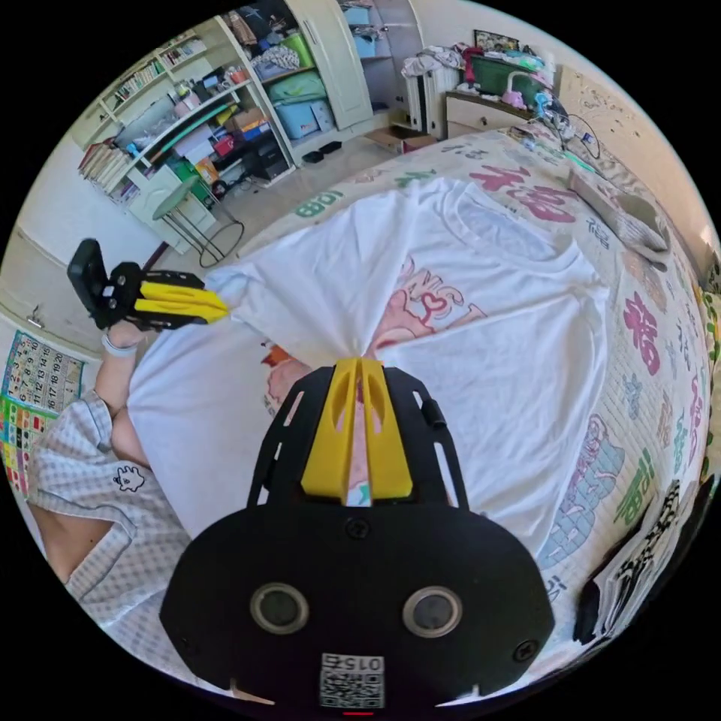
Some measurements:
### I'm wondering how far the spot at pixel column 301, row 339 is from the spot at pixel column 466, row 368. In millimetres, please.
approx 167 millimetres

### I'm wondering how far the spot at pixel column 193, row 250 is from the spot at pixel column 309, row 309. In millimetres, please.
approx 1721 millimetres

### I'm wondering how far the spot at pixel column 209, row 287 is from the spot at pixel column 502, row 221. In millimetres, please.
approx 439 millimetres

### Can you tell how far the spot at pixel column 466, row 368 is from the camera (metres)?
Roughly 0.176 metres.

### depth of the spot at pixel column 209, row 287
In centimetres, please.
Approximately 26.5 centimetres.

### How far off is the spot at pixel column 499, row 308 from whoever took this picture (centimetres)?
Roughly 18.3 centimetres.

